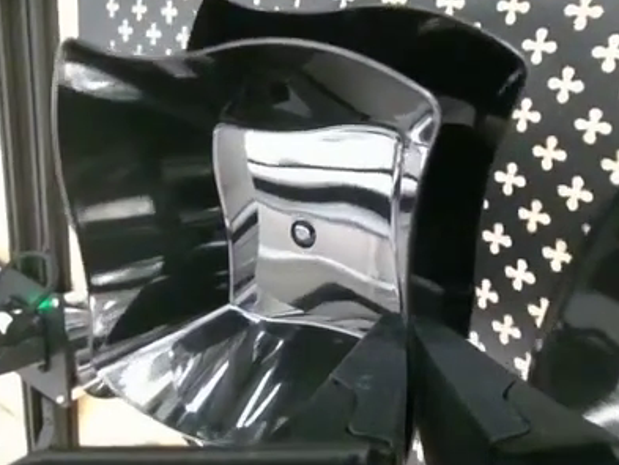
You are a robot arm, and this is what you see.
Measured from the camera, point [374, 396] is 6.8 centimetres away.
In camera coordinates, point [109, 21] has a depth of 20.6 centimetres.
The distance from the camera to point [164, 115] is 13.8 centimetres.
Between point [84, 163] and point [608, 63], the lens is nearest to point [608, 63].
